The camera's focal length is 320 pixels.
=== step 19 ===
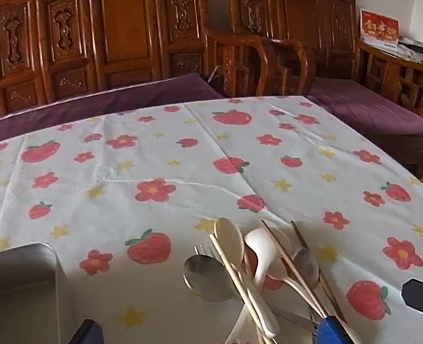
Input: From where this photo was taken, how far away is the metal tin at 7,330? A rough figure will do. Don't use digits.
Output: Twenty-three centimetres.
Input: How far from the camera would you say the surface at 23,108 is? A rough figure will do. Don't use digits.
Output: One hundred thirteen centimetres.
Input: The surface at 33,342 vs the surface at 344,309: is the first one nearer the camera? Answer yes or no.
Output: Yes.
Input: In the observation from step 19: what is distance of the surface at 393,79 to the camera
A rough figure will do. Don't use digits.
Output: One hundred twenty-five centimetres.
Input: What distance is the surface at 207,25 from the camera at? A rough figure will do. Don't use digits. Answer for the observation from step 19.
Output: One hundred twenty-four centimetres.
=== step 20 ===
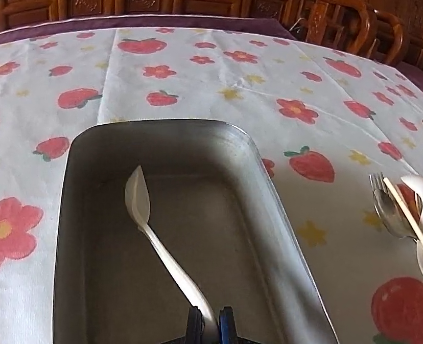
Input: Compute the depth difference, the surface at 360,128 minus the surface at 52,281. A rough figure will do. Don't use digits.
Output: Twenty-one centimetres.
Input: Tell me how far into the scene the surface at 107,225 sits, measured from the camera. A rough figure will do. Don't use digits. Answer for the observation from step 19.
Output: Thirty-six centimetres.
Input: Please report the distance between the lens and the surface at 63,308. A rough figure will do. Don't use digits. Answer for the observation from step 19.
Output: Twenty-one centimetres.
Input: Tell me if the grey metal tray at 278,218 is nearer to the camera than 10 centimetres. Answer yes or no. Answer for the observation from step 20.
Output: No.
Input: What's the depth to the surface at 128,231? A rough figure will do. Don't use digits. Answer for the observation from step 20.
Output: Twenty-one centimetres.
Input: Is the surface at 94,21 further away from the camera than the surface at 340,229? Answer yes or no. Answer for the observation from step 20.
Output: Yes.
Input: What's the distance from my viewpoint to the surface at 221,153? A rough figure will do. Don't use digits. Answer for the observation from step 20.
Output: Twenty-four centimetres.
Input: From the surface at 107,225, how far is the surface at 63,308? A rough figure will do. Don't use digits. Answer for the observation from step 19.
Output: Fifteen centimetres.
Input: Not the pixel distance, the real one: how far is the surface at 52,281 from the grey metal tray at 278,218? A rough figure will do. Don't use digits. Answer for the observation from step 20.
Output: Fifteen centimetres.
